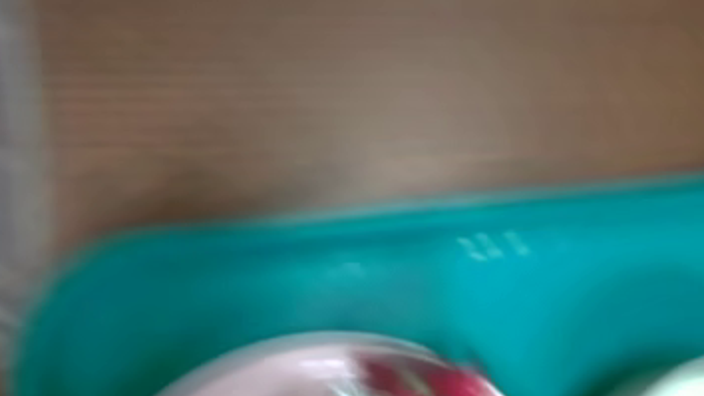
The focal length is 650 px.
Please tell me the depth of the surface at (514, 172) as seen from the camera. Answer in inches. 11 inches.
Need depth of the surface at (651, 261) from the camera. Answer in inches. 10 inches.
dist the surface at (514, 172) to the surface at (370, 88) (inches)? 3 inches.
